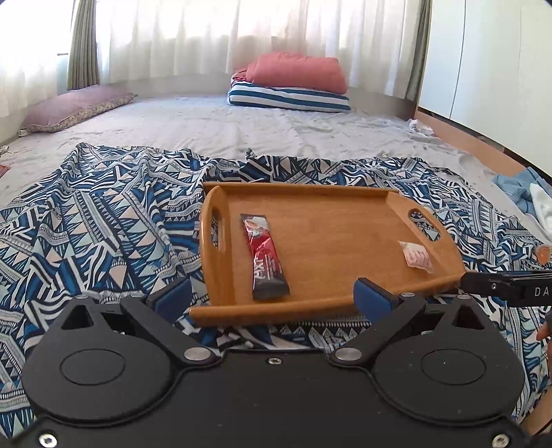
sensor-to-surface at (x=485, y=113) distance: 34 inches
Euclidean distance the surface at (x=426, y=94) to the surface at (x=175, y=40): 64 inches
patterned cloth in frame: 1
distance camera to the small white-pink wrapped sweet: 12 inches
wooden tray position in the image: (x=331, y=220)
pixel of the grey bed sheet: (x=241, y=128)
